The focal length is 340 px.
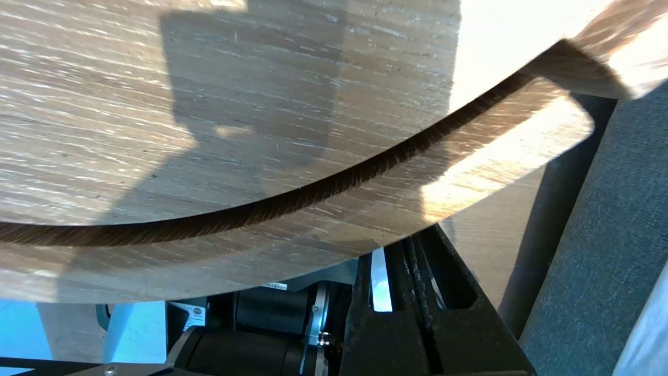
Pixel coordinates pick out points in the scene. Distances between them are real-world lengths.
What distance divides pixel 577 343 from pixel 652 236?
0.790ft

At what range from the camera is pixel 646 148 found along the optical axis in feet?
1.514

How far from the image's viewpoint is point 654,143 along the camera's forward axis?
0.451 m

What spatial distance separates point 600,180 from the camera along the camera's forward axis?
549 mm

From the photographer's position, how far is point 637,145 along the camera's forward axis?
0.477m

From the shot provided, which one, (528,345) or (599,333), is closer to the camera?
(599,333)

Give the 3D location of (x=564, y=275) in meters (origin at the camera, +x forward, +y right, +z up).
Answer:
(0.620, 0.429, -0.163)

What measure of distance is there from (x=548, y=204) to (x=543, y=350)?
1.012 ft

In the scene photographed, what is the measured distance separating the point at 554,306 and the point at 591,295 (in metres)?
0.110

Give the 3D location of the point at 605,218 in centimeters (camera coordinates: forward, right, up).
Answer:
(53.1, 43.2, -4.7)

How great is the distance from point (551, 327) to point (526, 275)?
19.6cm

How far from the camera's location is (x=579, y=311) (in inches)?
22.55

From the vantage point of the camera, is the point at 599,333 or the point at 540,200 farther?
the point at 540,200

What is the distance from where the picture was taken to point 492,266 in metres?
0.833

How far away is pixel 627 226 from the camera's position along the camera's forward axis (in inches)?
19.00

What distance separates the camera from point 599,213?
54.3cm

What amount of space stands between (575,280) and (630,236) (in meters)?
0.148

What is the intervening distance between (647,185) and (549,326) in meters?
0.344

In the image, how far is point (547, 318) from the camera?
0.665 metres

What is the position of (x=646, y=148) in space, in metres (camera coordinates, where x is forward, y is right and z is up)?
(0.462, 0.433, 0.056)
